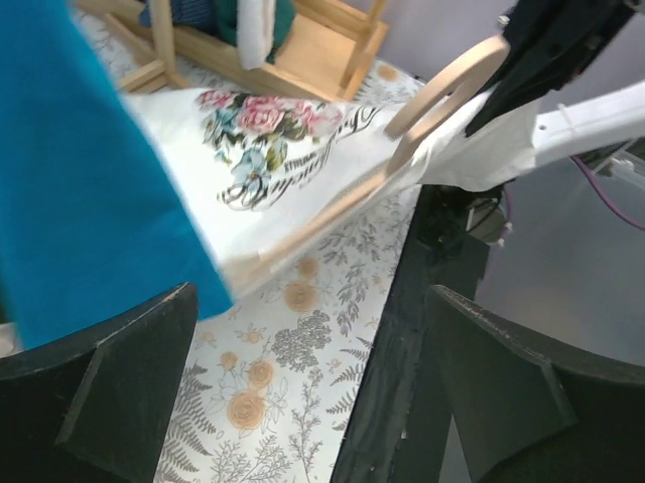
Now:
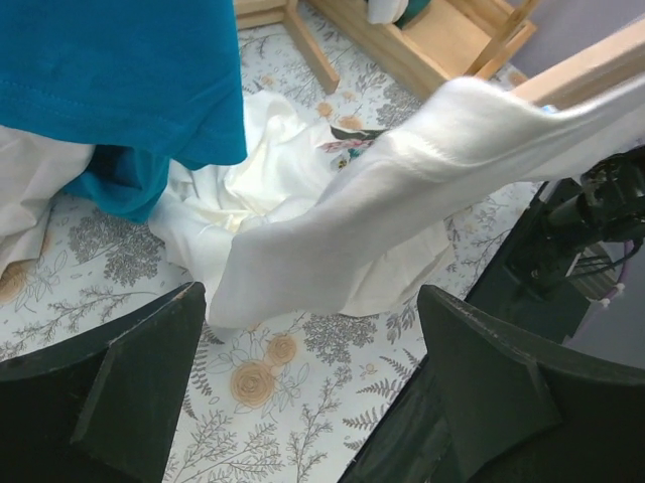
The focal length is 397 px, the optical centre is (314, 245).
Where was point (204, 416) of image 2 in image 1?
[216, 450]
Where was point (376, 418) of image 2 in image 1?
[351, 399]
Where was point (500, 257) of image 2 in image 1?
[412, 233]
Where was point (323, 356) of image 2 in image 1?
[295, 367]
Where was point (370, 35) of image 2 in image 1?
[250, 76]
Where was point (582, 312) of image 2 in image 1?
[485, 256]
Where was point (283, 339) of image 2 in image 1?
[259, 365]
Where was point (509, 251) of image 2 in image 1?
[417, 226]
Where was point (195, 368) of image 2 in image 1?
[195, 415]
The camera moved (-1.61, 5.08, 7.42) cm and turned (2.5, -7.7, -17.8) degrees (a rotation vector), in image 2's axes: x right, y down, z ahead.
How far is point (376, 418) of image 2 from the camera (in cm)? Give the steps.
Match in image 1: (351, 399)
Lens distortion: small
Corrected for the turn = (351, 399) rotated by (-2.5, 7.7, 17.8) degrees = (352, 434)
Disparity in x = 352 - 376 = -24 px
Pixels from centre = 352 - 314 = 38 px
Depth = (focal length × move right - pixels from centre × move ahead) / disparity = (397 × (-1.61) - 38 × 7.42) / (-24) = (-639.17 - 281.96) / (-24) = -921.13 / (-24) = 38.4 cm
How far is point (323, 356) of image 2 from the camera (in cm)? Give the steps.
Match in image 1: (295, 367)
Lens distortion: small
Corrected for the turn = (295, 367) rotated by (-2.5, 7.7, 17.8) degrees = (308, 382)
Disparity in y = 382 - 356 = 26 px
Pixels from centre = 382 - 245 = 137 px
Depth = (focal length × move down - pixels from centre × move ahead) / disparity = (397 × 5.08 - 137 × 7.42) / 26 = (2016.76 - 1016.54) / 26 = 1000.22 / 26 = 38.5 cm
